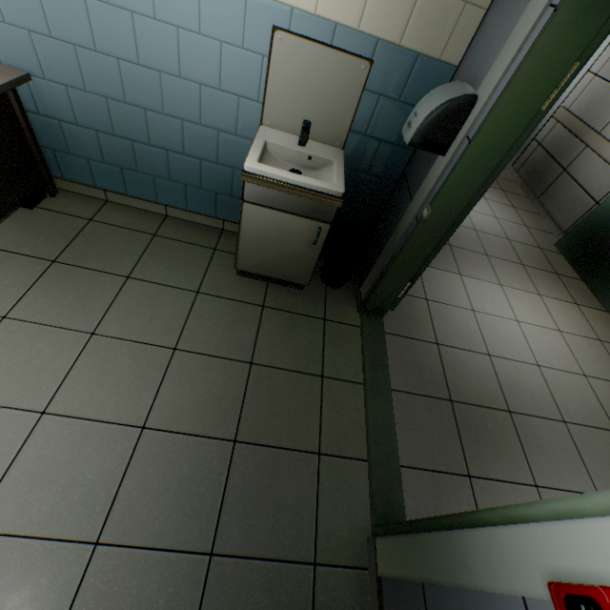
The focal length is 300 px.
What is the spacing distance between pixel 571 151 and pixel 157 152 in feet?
18.7

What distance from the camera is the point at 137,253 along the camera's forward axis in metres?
2.39

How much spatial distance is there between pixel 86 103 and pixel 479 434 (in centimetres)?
358

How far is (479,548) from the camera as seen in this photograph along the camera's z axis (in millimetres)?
938

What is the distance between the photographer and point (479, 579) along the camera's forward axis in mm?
915

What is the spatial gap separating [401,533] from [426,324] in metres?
1.71

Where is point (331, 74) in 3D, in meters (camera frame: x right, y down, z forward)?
(0.16, -1.40, 1.86)

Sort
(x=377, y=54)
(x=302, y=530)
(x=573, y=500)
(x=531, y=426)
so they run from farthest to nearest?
(x=531, y=426), (x=377, y=54), (x=302, y=530), (x=573, y=500)

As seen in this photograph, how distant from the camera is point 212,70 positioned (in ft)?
6.23

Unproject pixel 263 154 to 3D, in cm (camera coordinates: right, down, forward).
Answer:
(-26, -94, 192)

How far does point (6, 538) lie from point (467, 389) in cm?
278

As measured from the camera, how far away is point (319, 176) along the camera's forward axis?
6.65 ft

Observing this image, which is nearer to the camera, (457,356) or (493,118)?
(493,118)

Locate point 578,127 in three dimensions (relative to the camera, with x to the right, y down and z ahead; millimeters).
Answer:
(4029, -2623, 4500)

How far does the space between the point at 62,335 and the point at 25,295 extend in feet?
1.33

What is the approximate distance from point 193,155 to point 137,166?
491 millimetres

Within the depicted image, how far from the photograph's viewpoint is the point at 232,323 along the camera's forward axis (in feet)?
7.26

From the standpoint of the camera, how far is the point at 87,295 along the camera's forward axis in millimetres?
2062

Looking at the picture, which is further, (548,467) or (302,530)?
(548,467)

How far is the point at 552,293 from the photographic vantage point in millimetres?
3543

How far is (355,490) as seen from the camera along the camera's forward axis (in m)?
1.74

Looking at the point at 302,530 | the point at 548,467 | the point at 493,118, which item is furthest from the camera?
the point at 548,467

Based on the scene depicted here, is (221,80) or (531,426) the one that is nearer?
(221,80)
